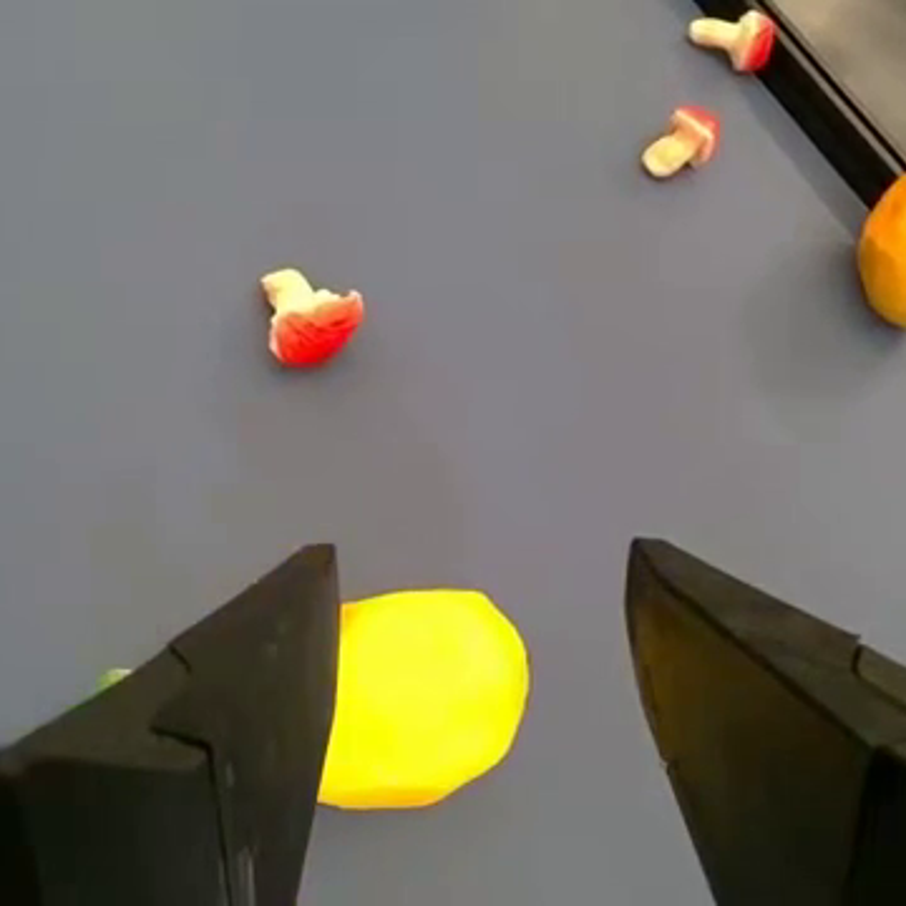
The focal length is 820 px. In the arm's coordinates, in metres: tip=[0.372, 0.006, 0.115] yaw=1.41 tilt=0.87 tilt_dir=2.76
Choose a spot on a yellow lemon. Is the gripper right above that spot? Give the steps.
Yellow lemon: at (434, 675)
Going straight down, the gripper lands at: (351, 701)
Gap right in the image ≈ 0.019 m
Gap up in the image ≈ 0.006 m
Image right, in the arm's axes = (cos(yaw), sin(yaw)) = (cos(1.41), sin(1.41)) = (0.160, 0.987)
Image up, in the arm's axes = (-sin(yaw), cos(yaw)) = (-0.987, 0.160)
Move = gap right * image right + gap up * image up = 0.019 * (0.160, 0.987) + 0.006 * (-0.987, 0.160) = (-0.003, 0.020) m
Goal = tip + move = (0.372, 0.006) + (-0.003, 0.020) = (0.369, 0.026) m
Length of the move = sqrt((-0.003)^2 + 0.020^2) = 0.02022 m
Lined up (within 0.02 m)? 0.02022 >= 0.02, so no
